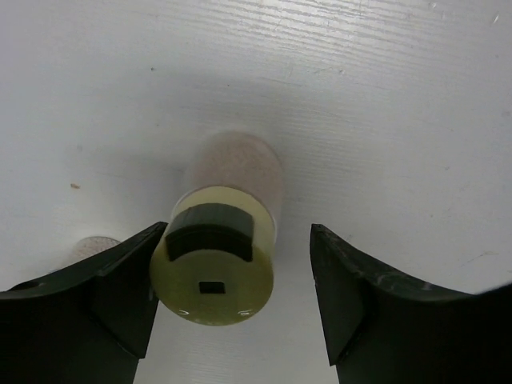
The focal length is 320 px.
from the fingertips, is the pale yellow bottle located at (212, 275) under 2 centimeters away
no
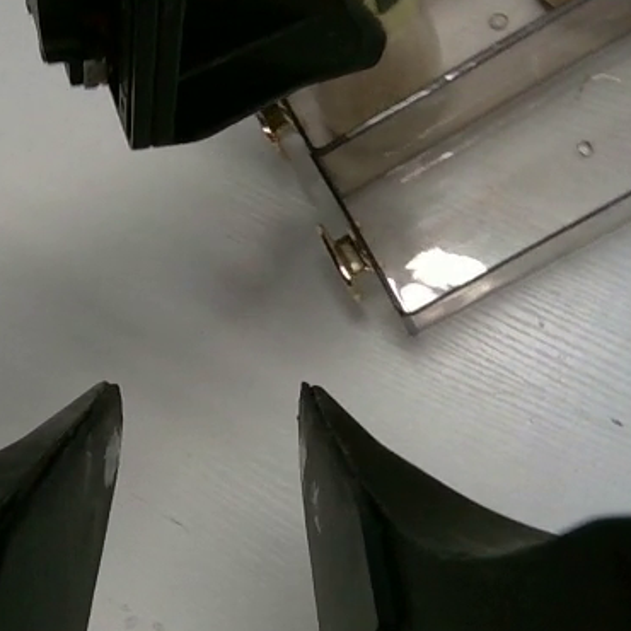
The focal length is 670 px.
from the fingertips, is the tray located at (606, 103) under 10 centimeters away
no
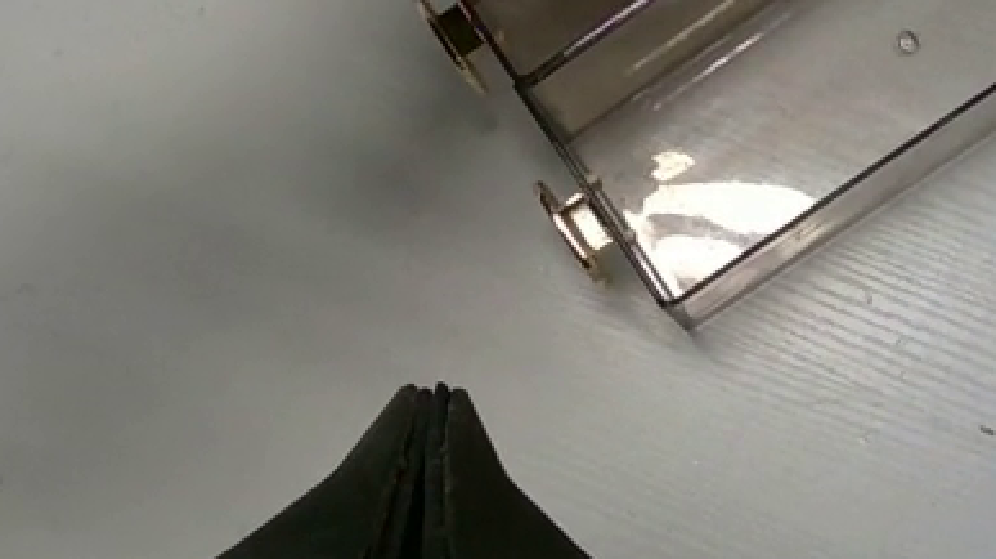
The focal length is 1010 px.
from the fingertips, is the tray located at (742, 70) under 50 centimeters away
yes
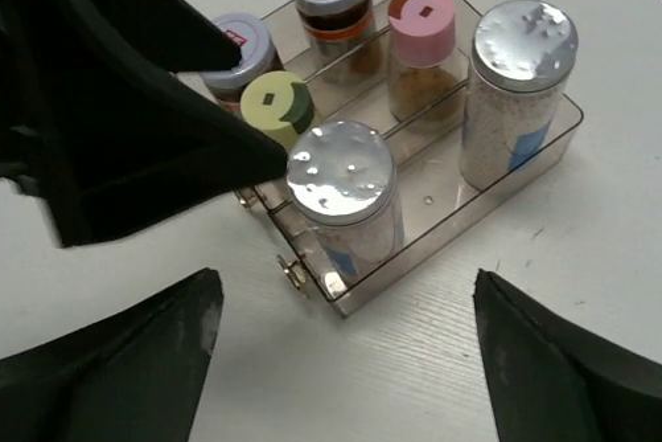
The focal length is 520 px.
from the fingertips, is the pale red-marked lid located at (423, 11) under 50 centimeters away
yes
